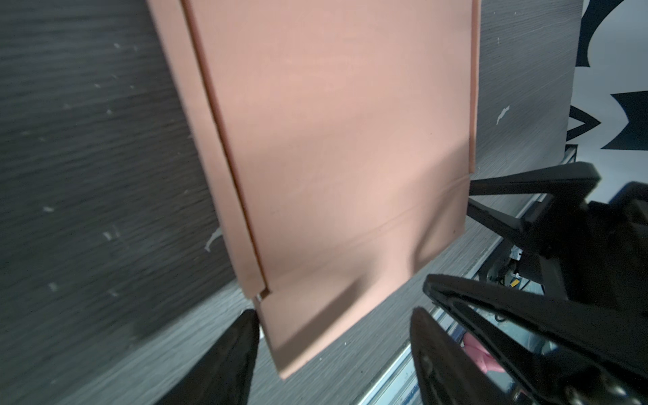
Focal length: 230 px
### Of pixel (318, 25) and pixel (370, 353), which lies nearer to the camera?
Pixel (318, 25)

### I'm trying to figure out if pixel (263, 350) or pixel (254, 254) is closer to the camera. Which?
Pixel (254, 254)

### Is the sheet at (333, 140) nearer to the camera than pixel (401, 185), or the other way round?
The sheet at (333, 140)

### What depth would a depth sensor at the camera report for pixel (204, 197)?
~101 mm

### Estimate the distance from the camera to pixel (238, 227).
~74 mm

### Q: distance between the sheet at (333, 140) and pixel (370, 353)?
~181 mm

